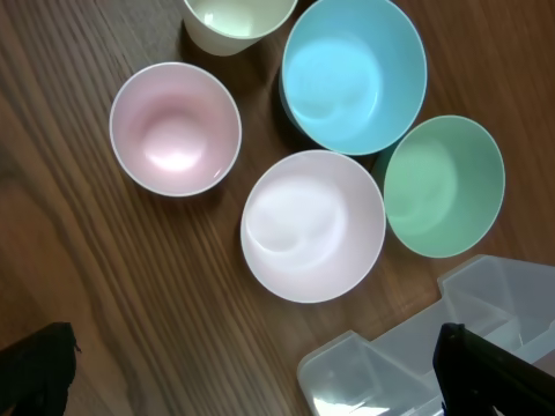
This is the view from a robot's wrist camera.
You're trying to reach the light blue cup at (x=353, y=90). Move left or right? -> For the light blue cup at (x=353, y=90), it's right.
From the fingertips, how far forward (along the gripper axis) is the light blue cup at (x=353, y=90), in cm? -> 26.8 cm forward.
